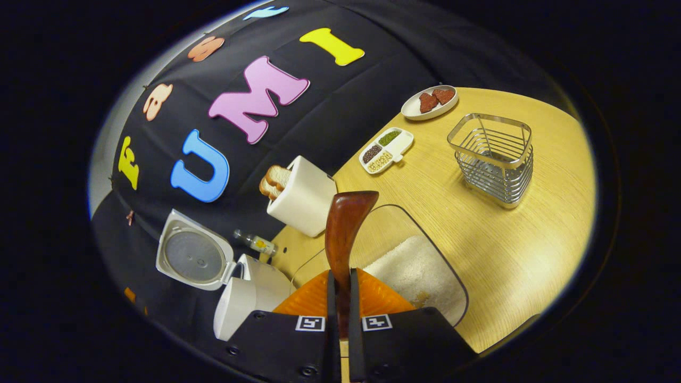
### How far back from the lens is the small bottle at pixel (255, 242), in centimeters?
The small bottle at pixel (255, 242) sits about 58.7 centimeters away.

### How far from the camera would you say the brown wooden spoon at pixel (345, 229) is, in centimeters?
About 10.2 centimeters from the camera.

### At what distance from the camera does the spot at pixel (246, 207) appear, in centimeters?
I'd estimate 72.9 centimeters.

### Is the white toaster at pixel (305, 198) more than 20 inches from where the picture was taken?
No.

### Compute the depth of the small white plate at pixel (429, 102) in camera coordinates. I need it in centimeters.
Around 38.9 centimeters.

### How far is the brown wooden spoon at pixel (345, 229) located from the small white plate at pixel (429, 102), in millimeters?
Estimated: 515 millimeters.

